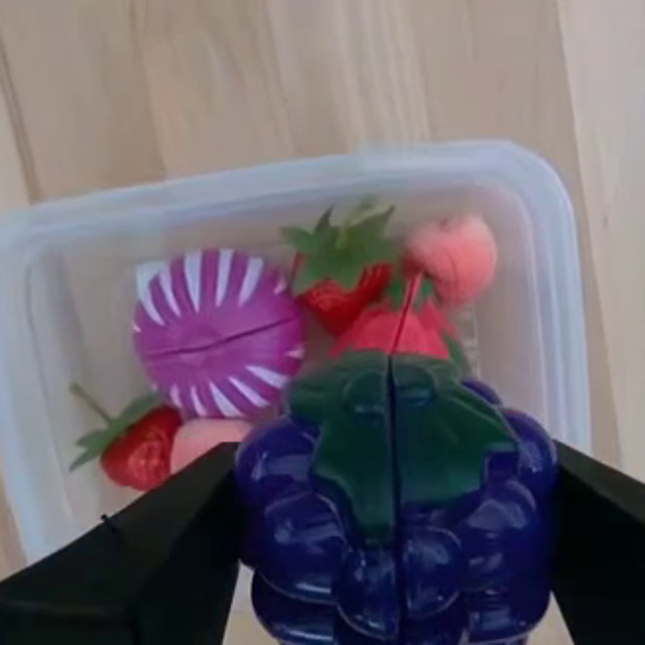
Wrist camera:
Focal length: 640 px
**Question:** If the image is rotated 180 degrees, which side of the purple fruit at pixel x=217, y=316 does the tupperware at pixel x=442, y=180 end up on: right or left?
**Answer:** Left.

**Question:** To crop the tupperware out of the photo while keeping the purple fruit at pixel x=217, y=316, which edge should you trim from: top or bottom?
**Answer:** Top.

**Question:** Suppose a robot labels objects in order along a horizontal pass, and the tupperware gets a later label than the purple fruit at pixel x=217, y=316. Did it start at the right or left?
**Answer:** Left.

